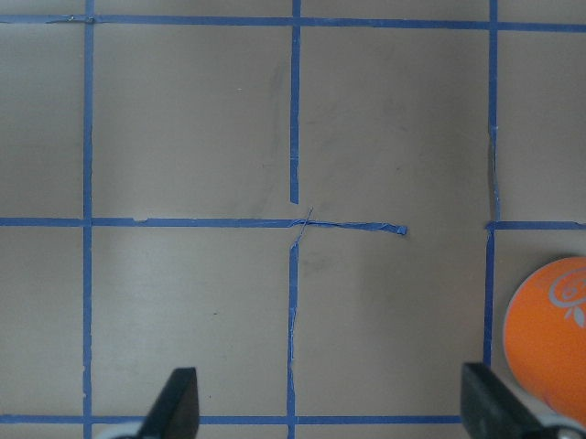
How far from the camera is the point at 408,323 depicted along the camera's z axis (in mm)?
514

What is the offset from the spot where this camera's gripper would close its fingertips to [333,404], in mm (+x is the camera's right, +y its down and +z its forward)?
(36, 165, 354)

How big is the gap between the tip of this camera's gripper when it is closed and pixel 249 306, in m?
0.357

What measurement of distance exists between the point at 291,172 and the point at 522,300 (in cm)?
30.4

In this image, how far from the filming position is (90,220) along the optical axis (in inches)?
19.73

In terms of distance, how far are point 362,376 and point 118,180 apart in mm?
373

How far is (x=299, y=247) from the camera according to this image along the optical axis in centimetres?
50.8

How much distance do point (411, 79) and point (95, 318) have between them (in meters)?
0.472

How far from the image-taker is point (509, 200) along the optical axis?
51.1cm

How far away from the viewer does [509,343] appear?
1.624 ft

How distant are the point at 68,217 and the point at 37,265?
0.069 m

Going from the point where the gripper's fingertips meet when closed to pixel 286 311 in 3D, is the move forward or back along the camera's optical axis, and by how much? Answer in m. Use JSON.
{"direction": "forward", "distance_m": 0.349}

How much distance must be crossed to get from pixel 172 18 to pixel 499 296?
512 millimetres

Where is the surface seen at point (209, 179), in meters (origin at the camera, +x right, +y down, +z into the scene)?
(-0.101, -0.049, 0.503)

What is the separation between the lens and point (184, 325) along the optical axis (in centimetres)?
50.8

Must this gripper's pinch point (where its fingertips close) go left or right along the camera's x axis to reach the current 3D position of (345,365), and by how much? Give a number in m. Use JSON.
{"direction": "right", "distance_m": 0.050}

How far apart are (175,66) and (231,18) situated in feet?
0.282

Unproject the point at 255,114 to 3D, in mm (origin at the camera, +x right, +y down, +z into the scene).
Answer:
(-46, -126, 502)

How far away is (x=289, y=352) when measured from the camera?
51.1cm

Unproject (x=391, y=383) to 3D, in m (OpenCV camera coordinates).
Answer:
(0.118, 0.197, 0.515)

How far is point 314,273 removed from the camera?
50.9 cm

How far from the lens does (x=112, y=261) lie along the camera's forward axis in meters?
0.503
